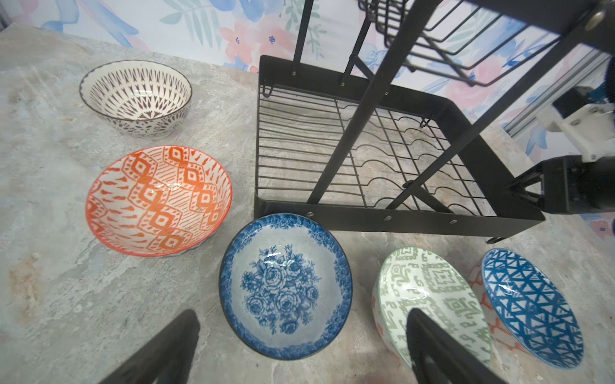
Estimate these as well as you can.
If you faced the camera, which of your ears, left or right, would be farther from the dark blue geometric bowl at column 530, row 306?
right
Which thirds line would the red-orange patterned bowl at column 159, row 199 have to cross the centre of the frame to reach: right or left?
right
